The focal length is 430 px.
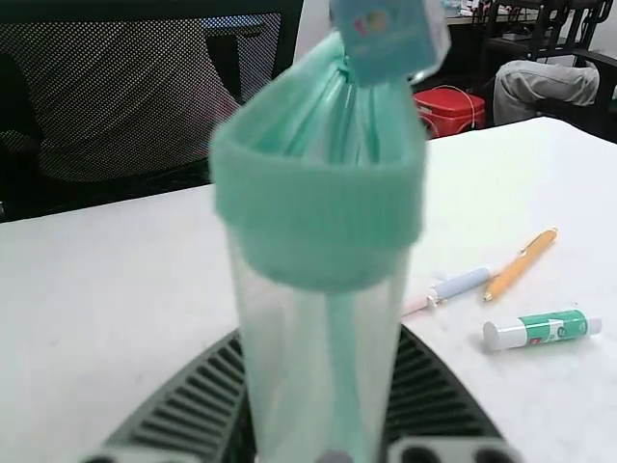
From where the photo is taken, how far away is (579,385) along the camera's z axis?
281 mm

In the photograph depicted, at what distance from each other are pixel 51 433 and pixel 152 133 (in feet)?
1.434

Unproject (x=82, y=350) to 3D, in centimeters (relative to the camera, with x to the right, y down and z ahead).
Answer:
(-15.6, 8.1, 29.9)

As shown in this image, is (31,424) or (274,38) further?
(274,38)

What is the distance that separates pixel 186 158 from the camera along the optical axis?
2.138ft

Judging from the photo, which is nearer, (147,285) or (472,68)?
(147,285)

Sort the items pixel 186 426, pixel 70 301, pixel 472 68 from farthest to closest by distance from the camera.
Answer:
pixel 472 68 > pixel 70 301 > pixel 186 426

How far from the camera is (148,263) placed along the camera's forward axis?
1.244 feet

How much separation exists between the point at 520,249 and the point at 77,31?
51.0 centimetres

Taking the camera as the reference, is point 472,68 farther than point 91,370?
Yes

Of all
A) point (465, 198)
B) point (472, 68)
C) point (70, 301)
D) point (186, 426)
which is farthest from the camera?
point (472, 68)

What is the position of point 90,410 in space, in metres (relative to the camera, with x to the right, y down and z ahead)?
(-0.132, 0.107, 0.262)

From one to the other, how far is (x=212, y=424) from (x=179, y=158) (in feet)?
1.927

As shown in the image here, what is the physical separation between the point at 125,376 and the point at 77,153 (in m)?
0.397

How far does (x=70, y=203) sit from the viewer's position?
60.5 centimetres

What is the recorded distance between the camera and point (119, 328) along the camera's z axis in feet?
1.038

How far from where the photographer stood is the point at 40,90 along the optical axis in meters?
0.501

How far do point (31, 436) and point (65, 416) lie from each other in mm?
19

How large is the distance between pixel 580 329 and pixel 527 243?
120 mm

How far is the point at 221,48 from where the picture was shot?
57.3 centimetres

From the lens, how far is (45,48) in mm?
473

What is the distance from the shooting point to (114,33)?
0.497 meters

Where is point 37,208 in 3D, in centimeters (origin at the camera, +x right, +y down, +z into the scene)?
(-37.3, -3.2, 59.8)
